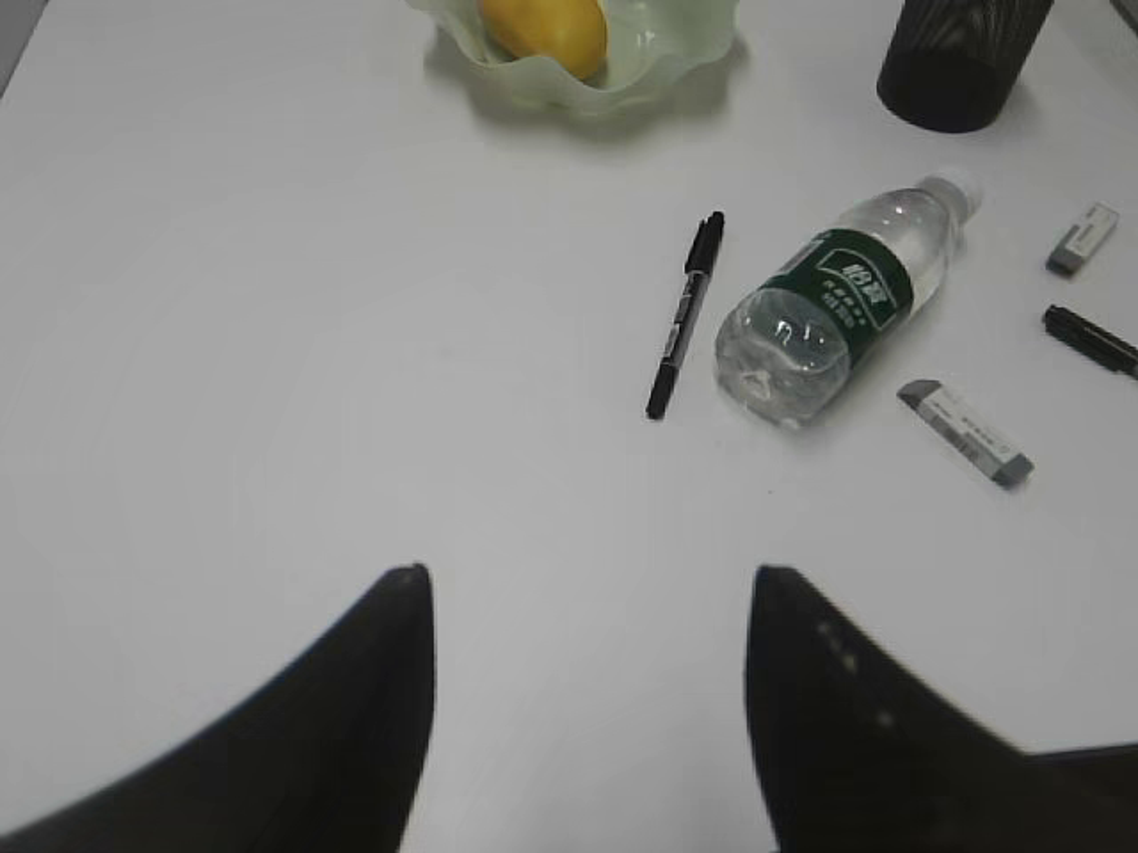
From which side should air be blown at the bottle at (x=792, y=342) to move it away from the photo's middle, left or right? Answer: Left
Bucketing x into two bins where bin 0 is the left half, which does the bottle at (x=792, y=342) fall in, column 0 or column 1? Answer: Column 1
